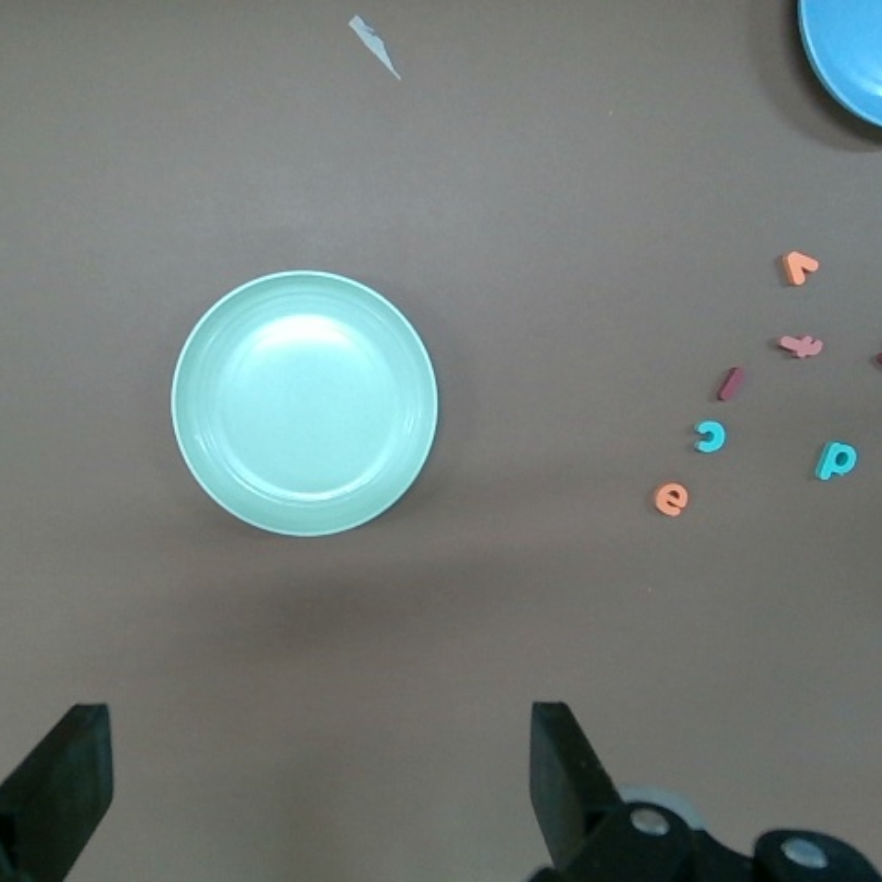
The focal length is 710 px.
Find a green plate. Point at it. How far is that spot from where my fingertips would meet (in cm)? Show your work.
Where the fingertips would meet: pixel (323, 718), depth ≈ 16.4 cm
Green plate: pixel (302, 405), depth ≈ 54.8 cm
Ahead = object depth - fingertip depth = 54.8 - 16.4 = 38.4 cm
Right of the fingertips ≈ -4.0 cm
Down from the fingertips ≈ -9.6 cm
Distance = sqrt(ahead^2 + right^2 + down^2) = sqrt(38.4^2 + (-4.0)^2 + (-9.6)^2) = 39.8 cm
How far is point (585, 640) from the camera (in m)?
0.589
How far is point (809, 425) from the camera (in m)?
0.568
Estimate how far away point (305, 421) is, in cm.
55.0
